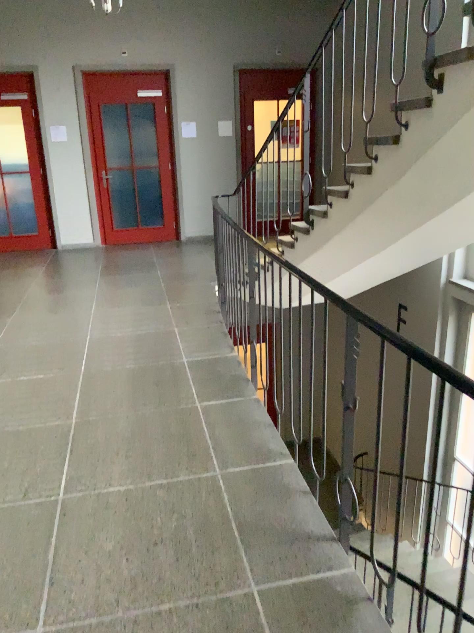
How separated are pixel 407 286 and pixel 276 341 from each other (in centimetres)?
238

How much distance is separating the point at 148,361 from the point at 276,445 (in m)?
1.37

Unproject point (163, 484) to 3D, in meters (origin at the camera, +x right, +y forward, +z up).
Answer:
(-0.32, 2.33, -0.77)

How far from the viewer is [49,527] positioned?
208 cm

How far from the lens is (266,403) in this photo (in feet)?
9.82

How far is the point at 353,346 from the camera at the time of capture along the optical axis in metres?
1.76

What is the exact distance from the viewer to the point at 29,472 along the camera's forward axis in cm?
244

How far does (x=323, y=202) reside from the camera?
3.67m

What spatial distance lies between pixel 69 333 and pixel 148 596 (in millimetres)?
2822

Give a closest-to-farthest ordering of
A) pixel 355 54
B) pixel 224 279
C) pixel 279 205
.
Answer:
pixel 355 54 < pixel 224 279 < pixel 279 205

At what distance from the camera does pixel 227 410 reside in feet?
9.78

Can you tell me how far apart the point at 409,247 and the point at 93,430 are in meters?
2.45

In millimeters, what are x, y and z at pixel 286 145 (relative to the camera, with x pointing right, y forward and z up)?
(405, 4227, 1312)

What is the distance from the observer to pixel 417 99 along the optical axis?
2539 mm

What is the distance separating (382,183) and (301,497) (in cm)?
177

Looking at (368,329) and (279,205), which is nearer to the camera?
(368,329)

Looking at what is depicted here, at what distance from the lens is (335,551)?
192 cm

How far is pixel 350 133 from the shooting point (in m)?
3.09

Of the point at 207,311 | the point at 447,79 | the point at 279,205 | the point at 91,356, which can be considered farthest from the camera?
the point at 207,311

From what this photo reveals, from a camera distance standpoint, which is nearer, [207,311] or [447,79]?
[447,79]

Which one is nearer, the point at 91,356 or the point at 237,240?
the point at 237,240

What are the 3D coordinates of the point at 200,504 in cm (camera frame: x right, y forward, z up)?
(-15, 220, -81)

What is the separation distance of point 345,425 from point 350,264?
244 centimetres
